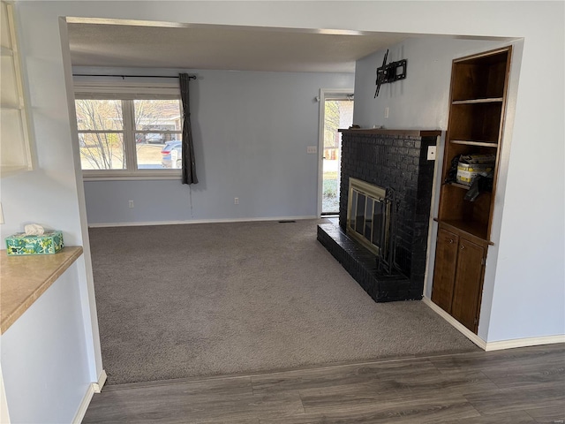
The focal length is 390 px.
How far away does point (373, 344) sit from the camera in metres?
2.71

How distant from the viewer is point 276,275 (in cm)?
395

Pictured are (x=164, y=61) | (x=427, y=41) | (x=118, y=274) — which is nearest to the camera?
(x=427, y=41)

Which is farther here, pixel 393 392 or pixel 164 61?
pixel 164 61

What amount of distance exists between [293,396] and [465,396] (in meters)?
0.96

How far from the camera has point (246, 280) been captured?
12.5 ft

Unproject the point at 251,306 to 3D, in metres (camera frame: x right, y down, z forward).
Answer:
(-0.26, 0.78, 3.27)

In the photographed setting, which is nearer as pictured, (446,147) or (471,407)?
(471,407)

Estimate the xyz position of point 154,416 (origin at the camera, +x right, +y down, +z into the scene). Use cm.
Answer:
(-66, 105, 203)

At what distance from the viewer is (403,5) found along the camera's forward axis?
202 cm

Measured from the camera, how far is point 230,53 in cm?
429

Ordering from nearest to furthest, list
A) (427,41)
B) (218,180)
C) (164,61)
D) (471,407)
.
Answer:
(471,407) → (427,41) → (164,61) → (218,180)

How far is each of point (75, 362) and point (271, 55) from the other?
11.6 feet

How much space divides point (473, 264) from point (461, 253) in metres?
0.14

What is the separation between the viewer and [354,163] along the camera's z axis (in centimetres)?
445

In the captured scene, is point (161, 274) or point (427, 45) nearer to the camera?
point (427, 45)

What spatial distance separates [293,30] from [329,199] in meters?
4.83

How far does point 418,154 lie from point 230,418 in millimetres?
2302

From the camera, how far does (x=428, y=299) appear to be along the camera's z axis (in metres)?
3.32

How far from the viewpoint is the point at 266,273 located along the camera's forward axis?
3996 millimetres

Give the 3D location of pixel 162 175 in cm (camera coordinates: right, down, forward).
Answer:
(-174, -53, 575)

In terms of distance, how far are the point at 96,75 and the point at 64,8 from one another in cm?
394

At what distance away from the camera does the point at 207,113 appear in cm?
564
